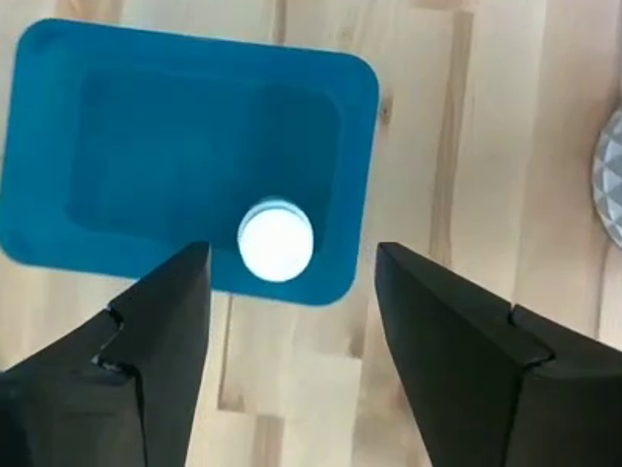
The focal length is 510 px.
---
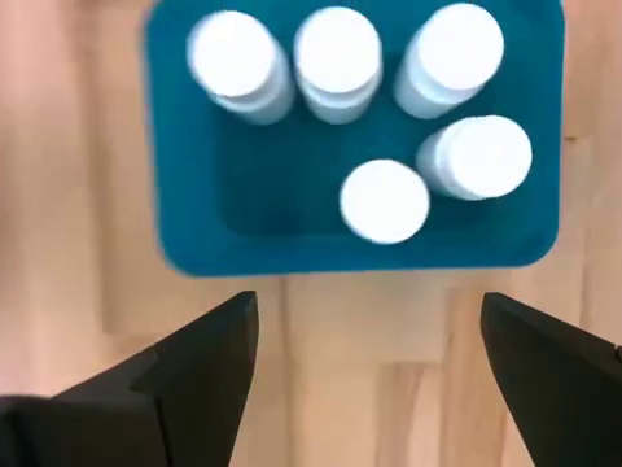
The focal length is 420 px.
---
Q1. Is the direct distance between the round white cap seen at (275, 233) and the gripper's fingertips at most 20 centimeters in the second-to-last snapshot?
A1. Yep.

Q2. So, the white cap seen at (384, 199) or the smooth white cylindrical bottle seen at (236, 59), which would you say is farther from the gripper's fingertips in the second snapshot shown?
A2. The smooth white cylindrical bottle.

